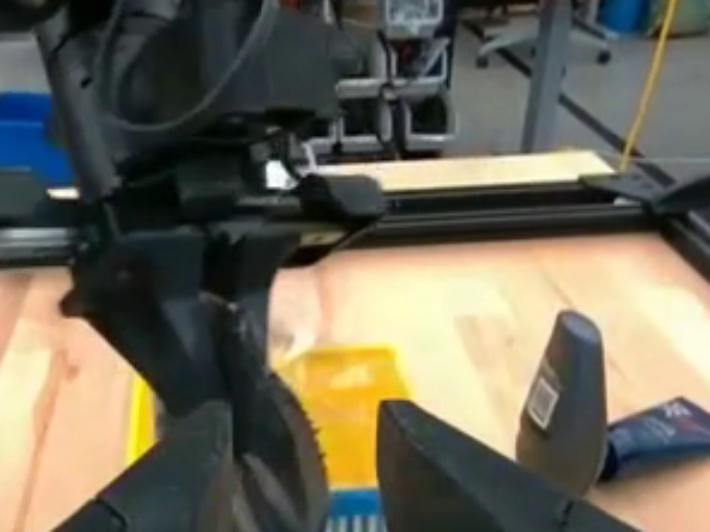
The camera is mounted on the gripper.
How far is it from the point at <195, 197> over to the point at <461, 473>?
a. 36 cm
b. 10 cm
c. 19 cm
=> c
How far is it from the point at <584, 75> over to the point at <358, 97>?
a. 547 cm
b. 222 cm
c. 348 cm
=> b
How far is it from the point at <351, 111> over to the point at <262, 422>?
a. 223 cm
b. 122 cm
=> a
Which of the point at <692, 109> or the point at <262, 422> is the shorter distance from the camera?
a. the point at <692, 109>
b. the point at <262, 422>
=> b
Where along the depth axis is the point at <461, 473>, counting from the camera?
a. 8 cm
b. 5 cm
c. 3 cm
=> a
What's the distance to the point at <195, 197> from the camera position?
a. 7 cm
b. 13 cm
c. 26 cm
d. 50 cm
=> c
